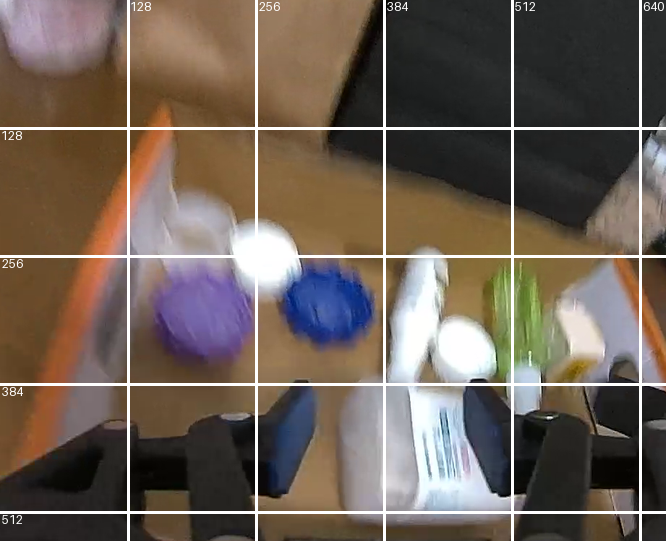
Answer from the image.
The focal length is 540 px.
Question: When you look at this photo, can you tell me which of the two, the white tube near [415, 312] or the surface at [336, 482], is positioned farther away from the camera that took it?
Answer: the white tube near [415, 312]

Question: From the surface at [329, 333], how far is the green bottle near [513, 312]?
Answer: approx. 134 millimeters

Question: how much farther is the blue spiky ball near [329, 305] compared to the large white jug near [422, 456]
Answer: approx. 80 millimeters

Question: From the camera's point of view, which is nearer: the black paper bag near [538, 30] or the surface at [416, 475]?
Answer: the surface at [416, 475]

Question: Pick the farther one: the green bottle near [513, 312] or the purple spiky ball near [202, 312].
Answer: the green bottle

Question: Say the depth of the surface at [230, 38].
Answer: approx. 418 millimeters

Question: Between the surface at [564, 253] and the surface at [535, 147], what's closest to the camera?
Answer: the surface at [564, 253]

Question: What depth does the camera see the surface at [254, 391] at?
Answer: approx. 278 millimeters

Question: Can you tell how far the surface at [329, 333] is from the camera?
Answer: approx. 301 millimeters

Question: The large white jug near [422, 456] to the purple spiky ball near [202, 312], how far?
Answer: approx. 132 millimeters

